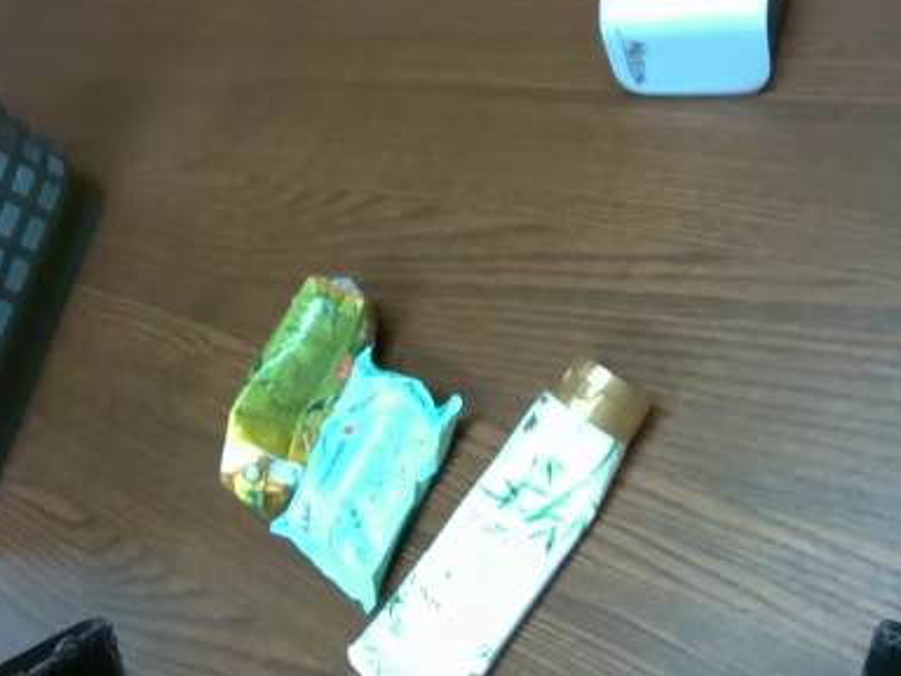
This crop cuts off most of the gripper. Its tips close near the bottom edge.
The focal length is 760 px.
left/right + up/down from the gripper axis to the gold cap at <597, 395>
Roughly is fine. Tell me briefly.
Move 50 mm to the right and 85 mm down.
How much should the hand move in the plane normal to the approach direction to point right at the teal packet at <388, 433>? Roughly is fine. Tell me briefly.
You'd move 58 mm to the left and 132 mm down.
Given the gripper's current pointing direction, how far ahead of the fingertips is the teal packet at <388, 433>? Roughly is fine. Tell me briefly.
Around 307 mm to go.
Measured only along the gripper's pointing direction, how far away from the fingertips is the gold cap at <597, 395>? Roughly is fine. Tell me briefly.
257 mm along the approach axis.
